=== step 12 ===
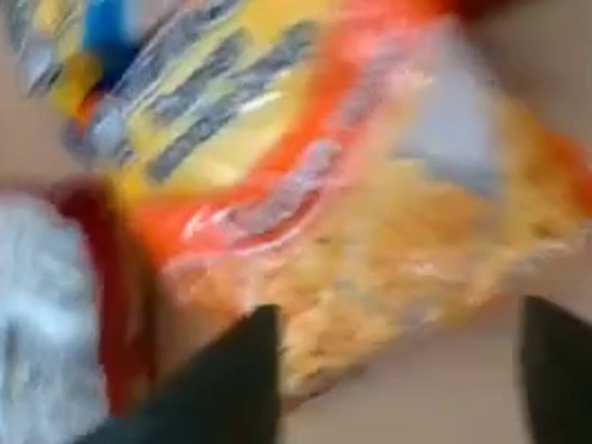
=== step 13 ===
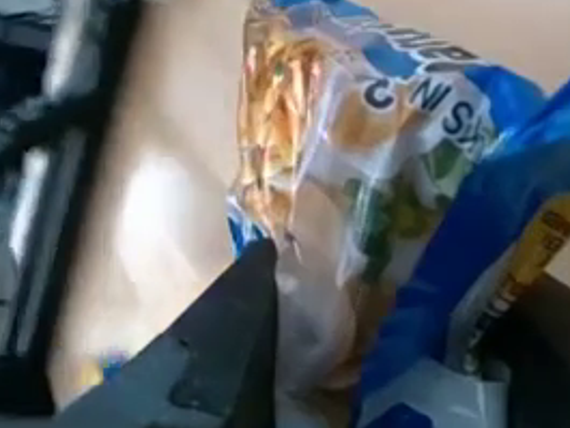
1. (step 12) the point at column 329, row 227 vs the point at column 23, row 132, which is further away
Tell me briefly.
the point at column 23, row 132
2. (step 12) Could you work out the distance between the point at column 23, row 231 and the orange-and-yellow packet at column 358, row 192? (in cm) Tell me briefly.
Roughly 13.2 cm.
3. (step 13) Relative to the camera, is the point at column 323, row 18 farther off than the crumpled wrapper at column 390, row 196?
Yes
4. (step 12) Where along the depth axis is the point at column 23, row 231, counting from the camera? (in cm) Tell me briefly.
Roughly 23.6 cm from the viewpoint.
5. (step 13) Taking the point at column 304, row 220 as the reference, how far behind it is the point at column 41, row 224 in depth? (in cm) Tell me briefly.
40.3 cm behind.
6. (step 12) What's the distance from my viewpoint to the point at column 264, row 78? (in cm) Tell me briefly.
16.0 cm.
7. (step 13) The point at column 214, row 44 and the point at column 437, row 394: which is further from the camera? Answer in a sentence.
The point at column 214, row 44 is further away.
